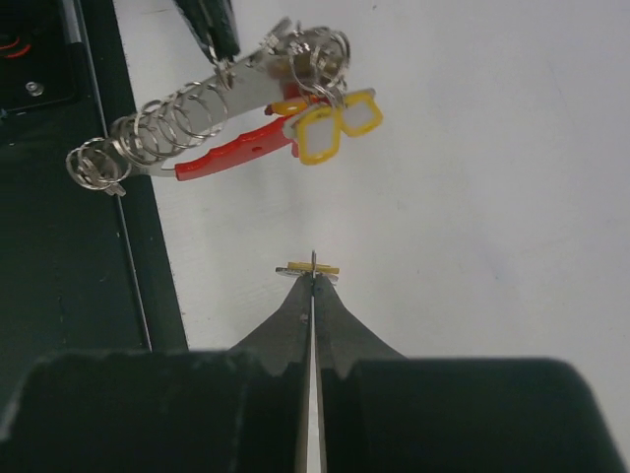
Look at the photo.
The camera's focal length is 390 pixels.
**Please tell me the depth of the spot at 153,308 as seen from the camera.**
From the viewpoint of this photo, the spot at 153,308 is 34.4 centimeters away.

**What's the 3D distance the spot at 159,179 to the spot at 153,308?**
The Euclidean distance from the spot at 159,179 to the spot at 153,308 measures 12.1 centimeters.

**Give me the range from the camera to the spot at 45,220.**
The spot at 45,220 sits 34.3 centimeters from the camera.

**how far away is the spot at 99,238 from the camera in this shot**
The spot at 99,238 lies at roughly 34.6 centimeters from the camera.

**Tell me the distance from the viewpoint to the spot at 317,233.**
In this image, the depth of the spot at 317,233 is roughly 36.8 centimeters.

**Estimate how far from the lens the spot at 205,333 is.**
The camera is separated from the spot at 205,333 by 34.4 centimeters.

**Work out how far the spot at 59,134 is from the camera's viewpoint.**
From where the picture was taken, the spot at 59,134 is about 35.8 centimeters away.

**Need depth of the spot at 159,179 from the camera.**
The distance between the lens and the spot at 159,179 is 36.5 centimeters.

